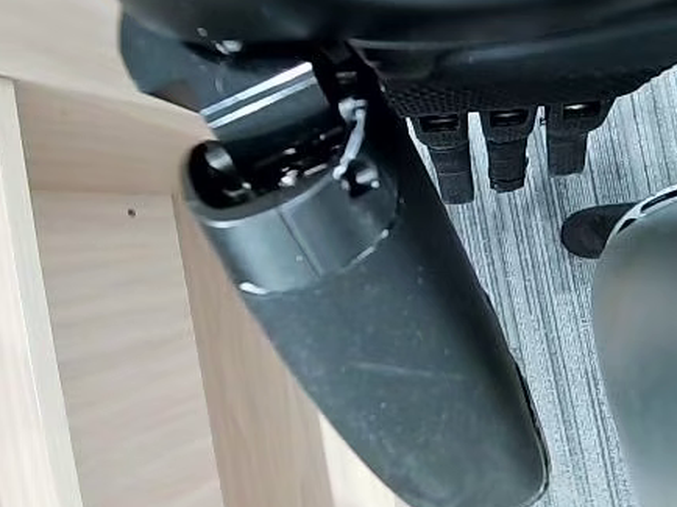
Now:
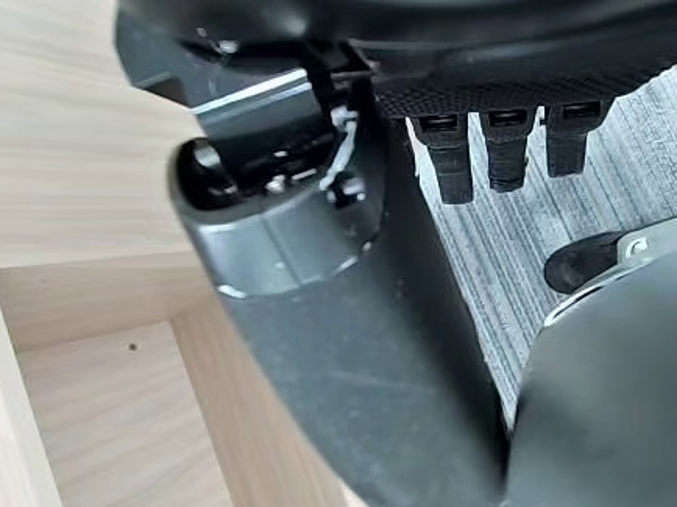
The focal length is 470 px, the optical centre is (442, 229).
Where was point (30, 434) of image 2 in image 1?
[31, 259]
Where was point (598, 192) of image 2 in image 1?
[635, 163]
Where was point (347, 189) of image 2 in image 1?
moved
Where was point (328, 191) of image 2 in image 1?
moved
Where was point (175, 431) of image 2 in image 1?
[160, 304]
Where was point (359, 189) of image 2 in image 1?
moved
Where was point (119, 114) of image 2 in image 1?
out of view
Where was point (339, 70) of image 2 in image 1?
on the gripper
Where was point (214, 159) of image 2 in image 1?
on the gripper
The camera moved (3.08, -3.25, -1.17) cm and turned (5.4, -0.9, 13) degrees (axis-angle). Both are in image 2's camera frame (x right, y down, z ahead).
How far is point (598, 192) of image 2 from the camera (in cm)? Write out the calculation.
Match in image 1: (635, 163)
Lens distortion: small
With the camera's turn undone = (635, 163) rotated by (-5.4, 0.9, -13) degrees = (626, 165)
Shift in x = 626 - 598 = 28 px
Pixels from centre = 626 - 442 = 184 px
Depth = (focal length * move right - pixels from centre * move ahead) / shift = (470 * 3.08 - 184 * (-1.17)) / 28 = (1447.6 - (-215.28)) / 28 = 1662.88 / 28 = 59.4 cm
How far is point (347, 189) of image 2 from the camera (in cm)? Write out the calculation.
Match in image 1: it moved, so can't triangulate
Estimated depth ≈ 5.9 cm
